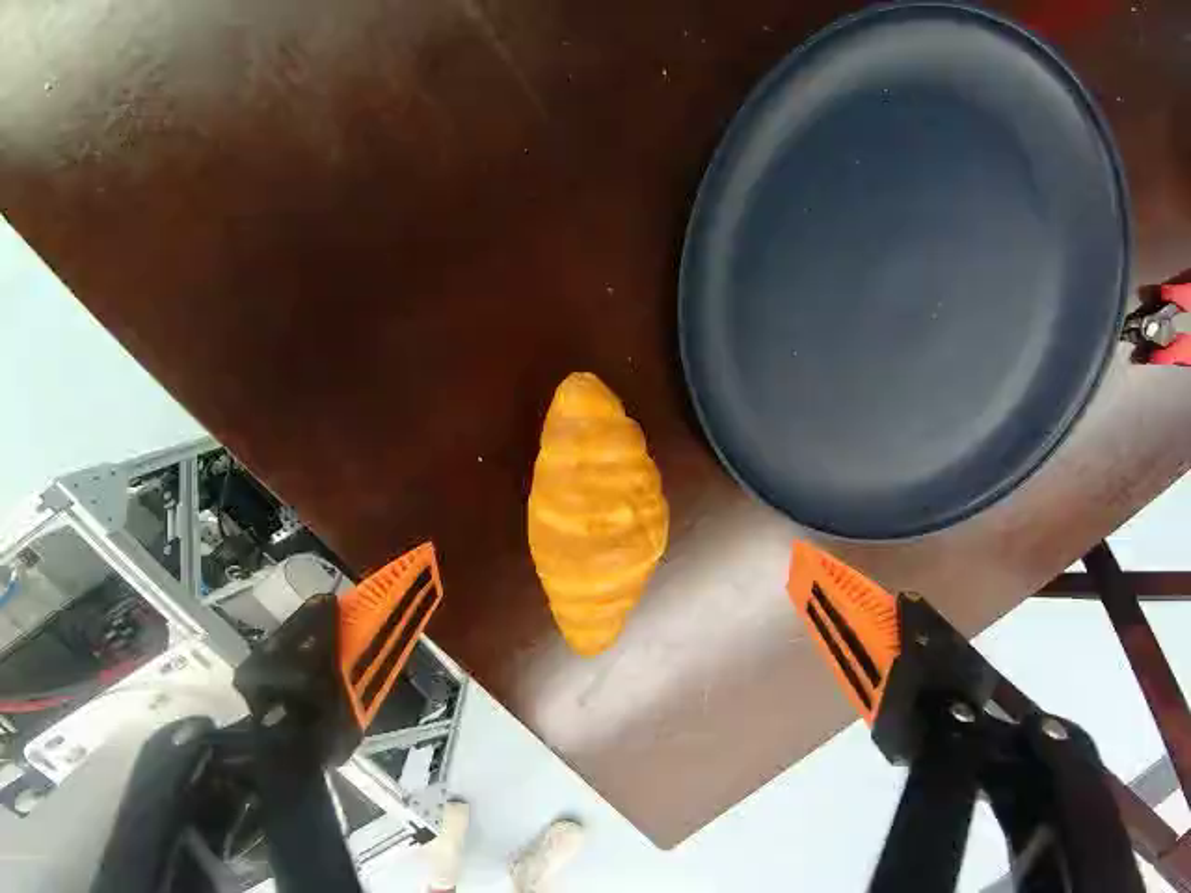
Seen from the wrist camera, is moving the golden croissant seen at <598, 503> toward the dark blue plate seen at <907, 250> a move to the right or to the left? right
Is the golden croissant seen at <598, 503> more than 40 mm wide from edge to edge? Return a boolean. True
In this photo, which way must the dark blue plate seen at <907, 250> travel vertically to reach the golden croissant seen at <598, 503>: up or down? down
